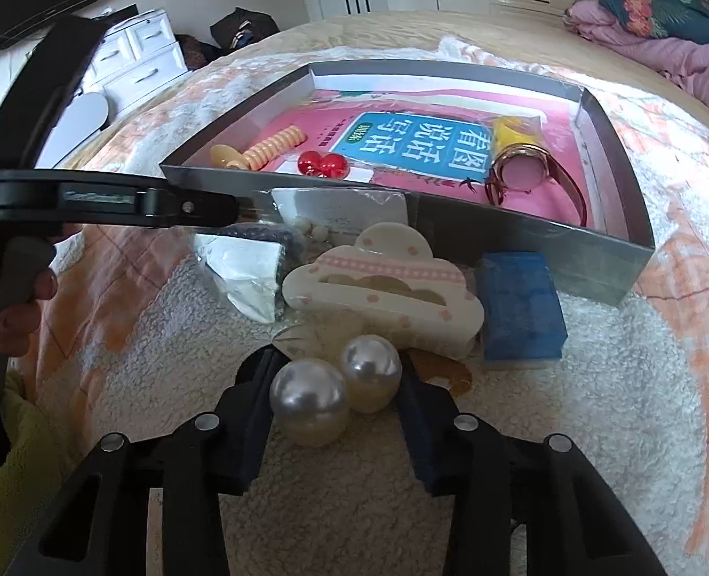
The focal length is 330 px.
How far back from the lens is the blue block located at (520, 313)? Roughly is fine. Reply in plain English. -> Estimated at 11 cm.
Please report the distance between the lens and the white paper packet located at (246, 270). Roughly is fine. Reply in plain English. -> 13 cm.
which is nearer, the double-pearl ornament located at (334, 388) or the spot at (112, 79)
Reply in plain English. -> That would be the double-pearl ornament located at (334, 388).
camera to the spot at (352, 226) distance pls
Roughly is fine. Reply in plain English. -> Depth: 14 cm.
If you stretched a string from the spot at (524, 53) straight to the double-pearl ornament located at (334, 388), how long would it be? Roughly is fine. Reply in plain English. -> I'd say 70 cm.
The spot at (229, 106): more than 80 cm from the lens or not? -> nope
